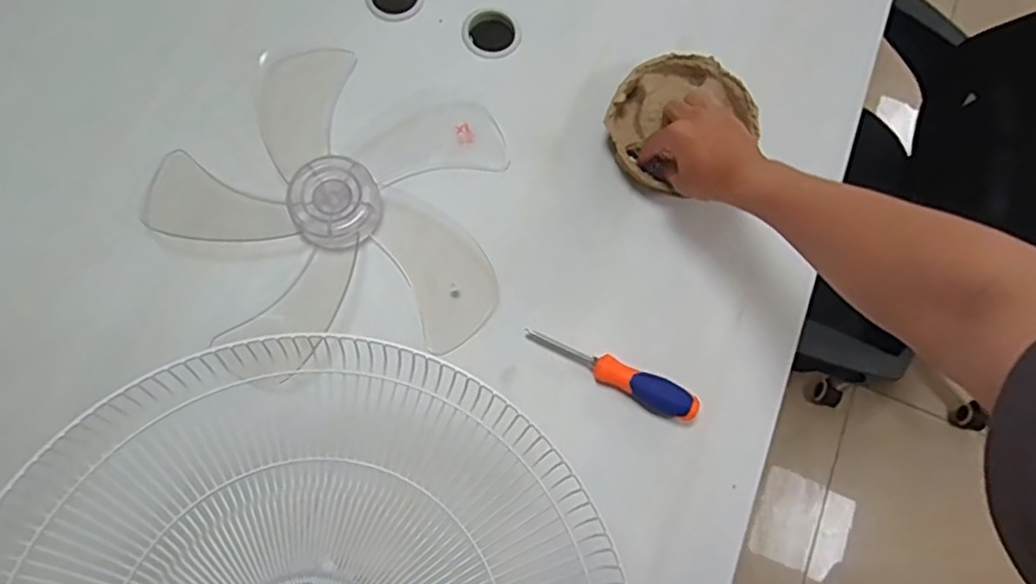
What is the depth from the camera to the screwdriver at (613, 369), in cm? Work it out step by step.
Edges: (526, 330), (697, 416)
Real span across the view ≈ 19.4 cm
Span in the image = √((697 − 526)² + (416 − 330)²) = 191 px
Focal length ≈ 640 px
Depth = focal length × real span ÷ span in the image = 640 × 19.4 ÷ 191 = 65.0 cm
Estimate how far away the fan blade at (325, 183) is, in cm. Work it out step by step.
Edges: (157, 167), (507, 167)
Real span across the view ≈ 36.6 cm
Span in the image = 507 − 157 = 350 px
Depth = focal length × real span ÷ span in the image = 640 × 36.6 ÷ 350 = 66.9 cm
